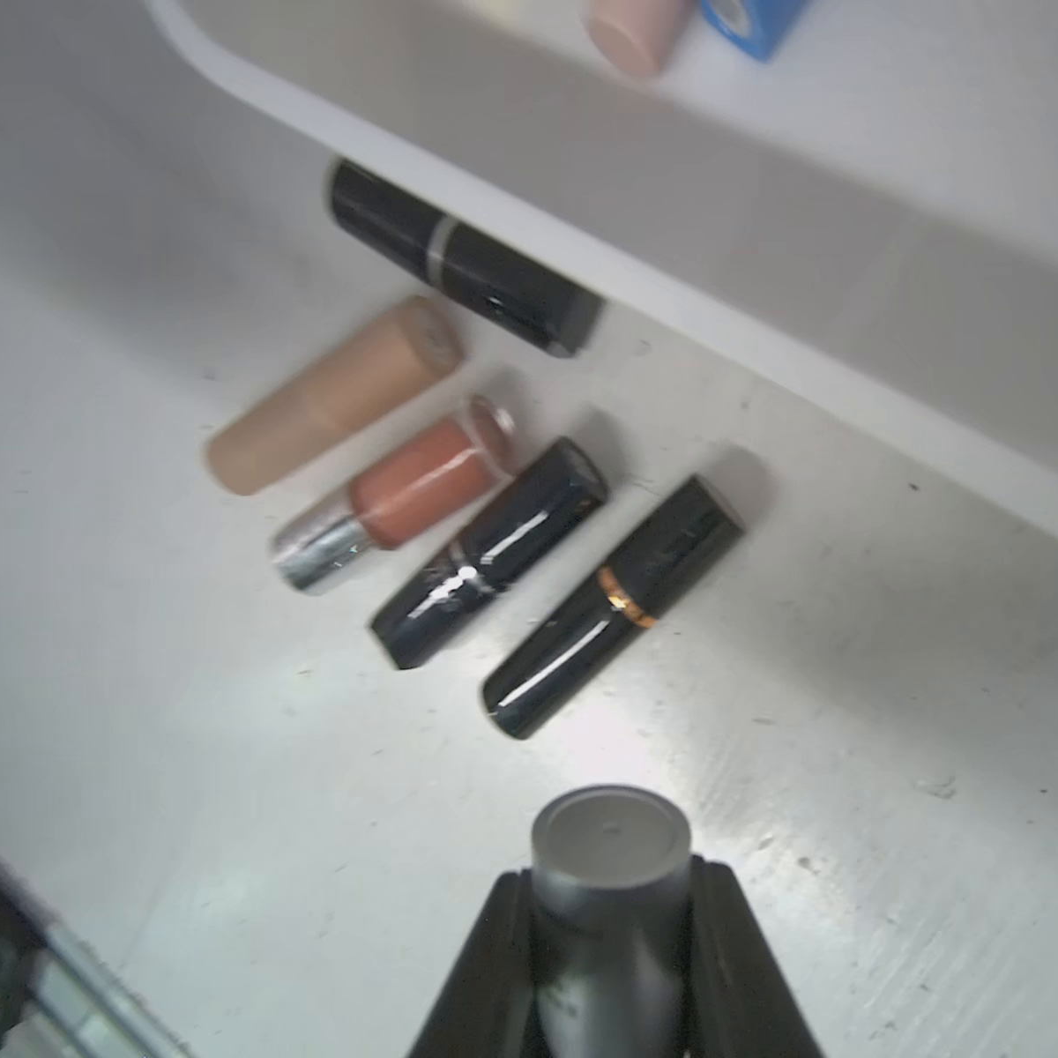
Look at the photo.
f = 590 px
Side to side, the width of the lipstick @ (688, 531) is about 18 mm.
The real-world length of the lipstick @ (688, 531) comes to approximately 78 mm.
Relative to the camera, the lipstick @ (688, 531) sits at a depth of 134 mm.
